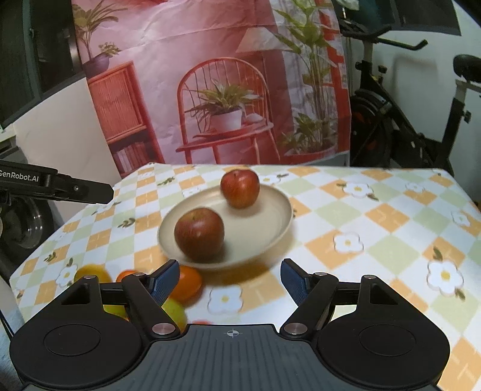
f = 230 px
If the two objects switched spots, which would shift right in the camera's view, the yellow fruit seen at (x=92, y=269) or the red apple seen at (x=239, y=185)? -> the yellow fruit
If you average the pixel positions of the red apple and the yellow fruit seen at (x=92, y=269), is the result to the left or right of the red apple? -> left
If objects were handed over in order from the top of the image to the bottom, which of the yellow fruit seen at (x=92, y=269) or the red apple would be handed over last? -> the yellow fruit
